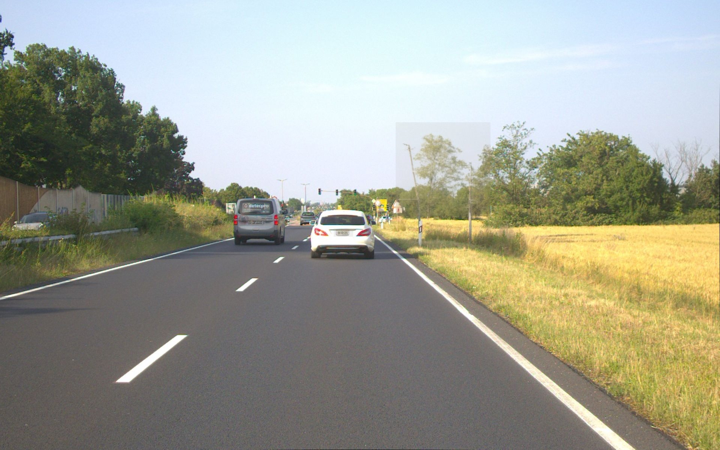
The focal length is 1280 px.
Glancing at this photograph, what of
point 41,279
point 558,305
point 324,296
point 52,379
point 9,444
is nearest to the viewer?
point 9,444

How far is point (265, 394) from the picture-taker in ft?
34.3

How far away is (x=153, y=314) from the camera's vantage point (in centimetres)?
1767

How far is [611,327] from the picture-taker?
16.6m

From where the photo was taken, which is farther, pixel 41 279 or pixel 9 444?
pixel 41 279

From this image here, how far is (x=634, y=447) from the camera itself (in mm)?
8245

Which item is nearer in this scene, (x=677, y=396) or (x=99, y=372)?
(x=677, y=396)

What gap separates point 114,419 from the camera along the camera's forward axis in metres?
9.14

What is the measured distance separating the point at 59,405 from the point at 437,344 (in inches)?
216

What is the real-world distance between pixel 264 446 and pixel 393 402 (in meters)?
2.08

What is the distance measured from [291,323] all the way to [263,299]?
12.6ft

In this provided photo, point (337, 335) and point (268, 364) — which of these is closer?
point (268, 364)

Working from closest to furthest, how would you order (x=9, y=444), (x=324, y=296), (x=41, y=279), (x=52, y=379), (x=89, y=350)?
(x=9, y=444)
(x=52, y=379)
(x=89, y=350)
(x=324, y=296)
(x=41, y=279)

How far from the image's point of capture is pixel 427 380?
1134 centimetres

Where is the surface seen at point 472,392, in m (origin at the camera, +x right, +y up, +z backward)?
(0.95, -1.40, -10.60)

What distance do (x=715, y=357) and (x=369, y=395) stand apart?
14.4 ft

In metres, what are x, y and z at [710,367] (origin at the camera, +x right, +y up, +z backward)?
(3.40, -1.41, -12.36)

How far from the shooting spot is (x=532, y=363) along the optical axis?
495 inches

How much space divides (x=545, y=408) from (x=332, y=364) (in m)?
3.24

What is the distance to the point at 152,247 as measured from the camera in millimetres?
40642

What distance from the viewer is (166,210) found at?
53.4 meters

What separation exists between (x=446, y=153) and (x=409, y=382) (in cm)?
5048

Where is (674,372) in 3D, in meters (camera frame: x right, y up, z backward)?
(2.91, -1.39, -11.80)
